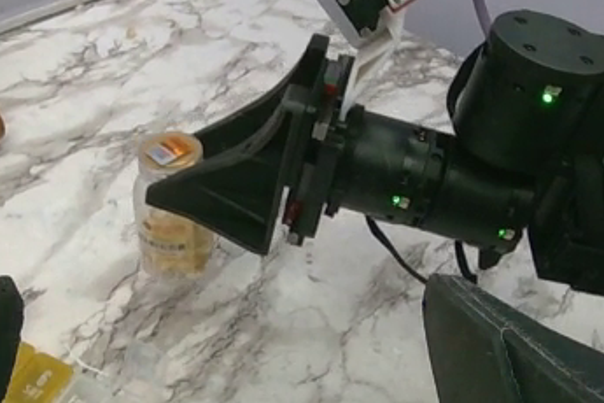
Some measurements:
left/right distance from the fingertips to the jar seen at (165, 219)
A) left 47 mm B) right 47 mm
A
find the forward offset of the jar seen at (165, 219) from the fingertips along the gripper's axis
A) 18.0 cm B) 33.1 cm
A
